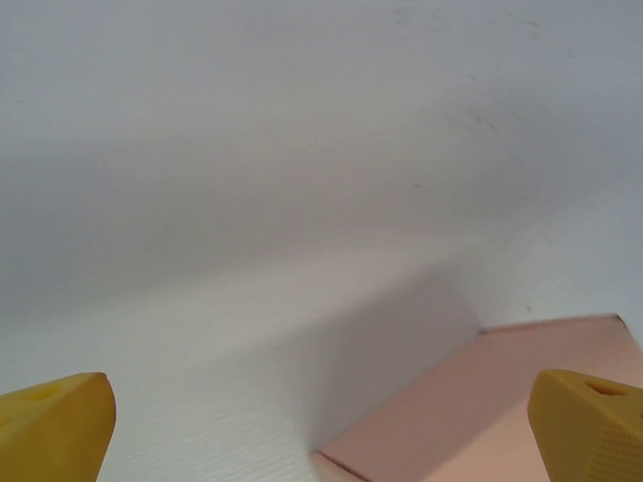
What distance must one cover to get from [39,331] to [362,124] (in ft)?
0.836

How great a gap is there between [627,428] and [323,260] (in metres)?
0.222

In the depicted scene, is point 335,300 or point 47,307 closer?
point 47,307

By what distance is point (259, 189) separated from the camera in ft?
0.932

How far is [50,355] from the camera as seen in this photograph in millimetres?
218

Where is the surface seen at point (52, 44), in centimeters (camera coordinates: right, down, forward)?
(-17.8, -13.0, 26.9)

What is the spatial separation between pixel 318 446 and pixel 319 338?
62 millimetres

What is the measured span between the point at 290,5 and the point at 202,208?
0.641 feet

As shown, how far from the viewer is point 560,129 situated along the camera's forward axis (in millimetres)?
399

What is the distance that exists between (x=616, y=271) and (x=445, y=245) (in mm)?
171

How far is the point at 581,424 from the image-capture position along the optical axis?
0.256ft

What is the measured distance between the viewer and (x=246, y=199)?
0.279m

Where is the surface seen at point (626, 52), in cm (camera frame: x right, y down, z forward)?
(34.3, -21.1, 47.1)

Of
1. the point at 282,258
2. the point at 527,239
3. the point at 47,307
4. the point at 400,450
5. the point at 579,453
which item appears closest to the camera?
the point at 579,453

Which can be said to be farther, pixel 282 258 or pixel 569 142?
pixel 569 142

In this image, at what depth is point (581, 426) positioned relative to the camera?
3.07 inches

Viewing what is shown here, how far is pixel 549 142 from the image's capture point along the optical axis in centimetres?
38.9

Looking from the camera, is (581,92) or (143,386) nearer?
(143,386)

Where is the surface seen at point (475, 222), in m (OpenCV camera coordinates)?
(0.122, -0.015, 0.334)

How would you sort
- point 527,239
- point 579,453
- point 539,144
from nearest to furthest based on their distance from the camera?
point 579,453 < point 527,239 < point 539,144

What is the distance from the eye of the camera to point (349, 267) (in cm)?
28.8

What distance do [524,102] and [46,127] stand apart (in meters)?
0.393

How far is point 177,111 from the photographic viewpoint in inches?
11.13
